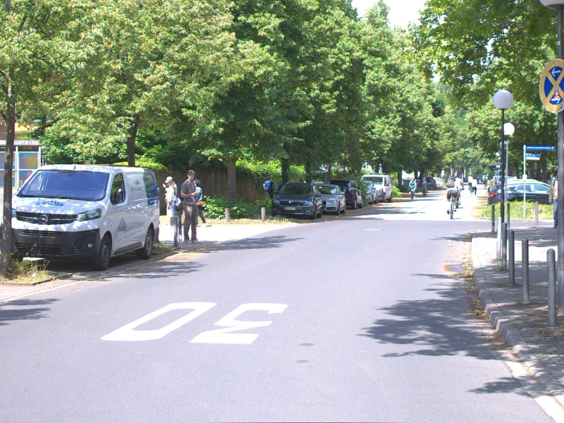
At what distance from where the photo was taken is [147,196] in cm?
2409

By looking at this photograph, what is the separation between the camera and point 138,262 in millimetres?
23464

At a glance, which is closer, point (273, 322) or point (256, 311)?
point (273, 322)

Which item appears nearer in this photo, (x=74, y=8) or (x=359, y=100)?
(x=74, y=8)

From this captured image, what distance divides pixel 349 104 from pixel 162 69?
30.6m

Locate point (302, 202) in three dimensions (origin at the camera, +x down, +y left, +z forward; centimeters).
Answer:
(-38, -84, 4841)

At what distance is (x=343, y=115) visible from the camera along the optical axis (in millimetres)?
56633

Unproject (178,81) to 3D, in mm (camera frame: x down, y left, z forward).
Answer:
(-2670, 2137, 24956)

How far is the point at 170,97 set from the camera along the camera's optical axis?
82.3ft

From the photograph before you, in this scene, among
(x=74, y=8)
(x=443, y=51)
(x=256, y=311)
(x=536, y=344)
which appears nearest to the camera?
(x=536, y=344)

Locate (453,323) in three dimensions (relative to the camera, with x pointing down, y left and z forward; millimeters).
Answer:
(1232, -1908, 13422)

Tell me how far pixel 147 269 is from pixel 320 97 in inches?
1224

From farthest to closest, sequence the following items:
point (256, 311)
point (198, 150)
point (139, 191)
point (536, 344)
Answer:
point (198, 150), point (139, 191), point (256, 311), point (536, 344)

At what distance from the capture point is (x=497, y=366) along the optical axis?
10180 millimetres

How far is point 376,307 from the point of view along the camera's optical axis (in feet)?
49.1

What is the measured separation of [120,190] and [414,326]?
10474 millimetres

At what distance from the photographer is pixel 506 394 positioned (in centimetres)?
874

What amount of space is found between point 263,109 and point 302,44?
109 inches

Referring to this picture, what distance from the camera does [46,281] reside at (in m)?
18.8

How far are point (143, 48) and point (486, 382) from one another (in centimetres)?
1916

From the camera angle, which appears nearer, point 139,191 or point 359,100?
point 139,191

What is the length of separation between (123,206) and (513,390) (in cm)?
1417

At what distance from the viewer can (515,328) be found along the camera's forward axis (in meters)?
12.1
